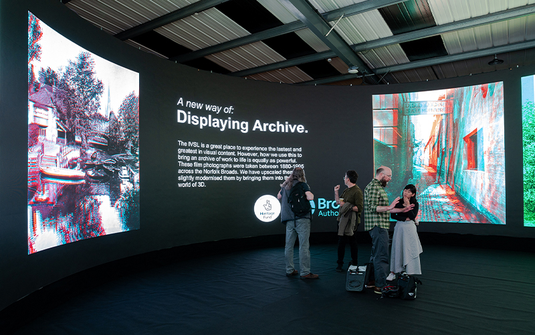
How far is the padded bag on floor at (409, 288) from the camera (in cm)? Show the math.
Opposite edges: (404, 273), (404, 299)
Real size ~ 29.2 cm
Size in pixels = 299 - 273 = 26 px
Focal length ~ 330 px
Depth = focal length * real size / size in pixels = 330 * 29.2 / 26 = 370.6 cm
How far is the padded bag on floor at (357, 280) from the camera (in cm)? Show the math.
Opposite edges: (355, 265), (355, 291)
Real size ~ 30.8 cm
Size in pixels = 291 - 265 = 26 px
Depth = focal length * real size / size in pixels = 330 * 30.8 / 26 = 390.9 cm
